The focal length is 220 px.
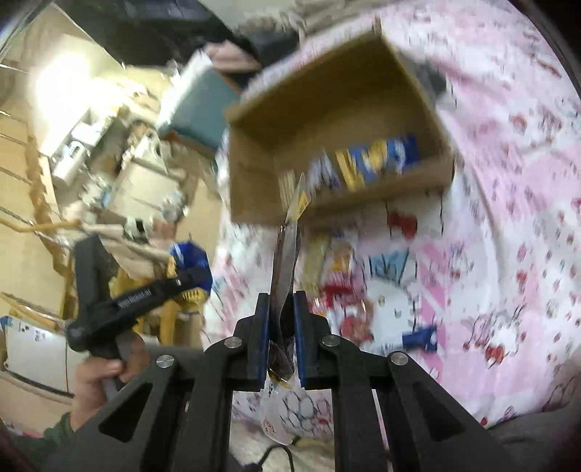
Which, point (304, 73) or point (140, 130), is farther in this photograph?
point (140, 130)

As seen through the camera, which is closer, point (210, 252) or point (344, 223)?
point (344, 223)

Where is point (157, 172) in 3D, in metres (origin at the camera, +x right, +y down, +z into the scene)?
(-1.556, -0.869, 2.414)

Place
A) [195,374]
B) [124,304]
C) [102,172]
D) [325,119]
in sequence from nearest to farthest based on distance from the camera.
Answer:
[195,374] < [124,304] < [325,119] < [102,172]

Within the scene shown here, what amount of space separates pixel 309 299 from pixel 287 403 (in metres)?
0.15

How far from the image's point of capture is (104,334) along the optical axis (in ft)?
0.47

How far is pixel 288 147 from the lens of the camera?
377 millimetres

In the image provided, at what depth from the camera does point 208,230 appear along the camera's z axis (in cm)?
165.9

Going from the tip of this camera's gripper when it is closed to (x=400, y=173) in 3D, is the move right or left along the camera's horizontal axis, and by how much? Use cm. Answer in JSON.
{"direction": "right", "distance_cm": 9.9}

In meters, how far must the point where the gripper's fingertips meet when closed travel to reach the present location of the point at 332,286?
0.15

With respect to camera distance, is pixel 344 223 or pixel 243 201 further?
pixel 243 201

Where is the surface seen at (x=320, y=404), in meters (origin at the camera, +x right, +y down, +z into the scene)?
(0.047, 0.197, 0.216)

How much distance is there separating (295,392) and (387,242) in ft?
0.74

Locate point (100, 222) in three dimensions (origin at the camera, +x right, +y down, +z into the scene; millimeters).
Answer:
(-2171, -228, 2022)

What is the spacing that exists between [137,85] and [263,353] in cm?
370.5

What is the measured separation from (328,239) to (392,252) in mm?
87

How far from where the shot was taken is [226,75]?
764 millimetres

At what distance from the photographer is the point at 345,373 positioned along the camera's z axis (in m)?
0.06

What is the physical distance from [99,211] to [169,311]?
64.64 inches

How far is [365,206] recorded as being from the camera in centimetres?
28.3

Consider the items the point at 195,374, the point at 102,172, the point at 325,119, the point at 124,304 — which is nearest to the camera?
the point at 195,374

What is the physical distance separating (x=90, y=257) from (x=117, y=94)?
3.39 meters

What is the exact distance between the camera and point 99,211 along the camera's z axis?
1.96 metres

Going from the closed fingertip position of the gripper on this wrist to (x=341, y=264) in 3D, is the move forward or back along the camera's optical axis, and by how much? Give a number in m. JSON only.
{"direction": "forward", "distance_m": 0.134}

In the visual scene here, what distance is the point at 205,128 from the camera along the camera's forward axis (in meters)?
0.61

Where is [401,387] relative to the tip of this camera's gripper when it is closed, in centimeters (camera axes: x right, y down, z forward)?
(3.6, 0.9, -7.8)

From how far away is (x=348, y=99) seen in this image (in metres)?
0.29
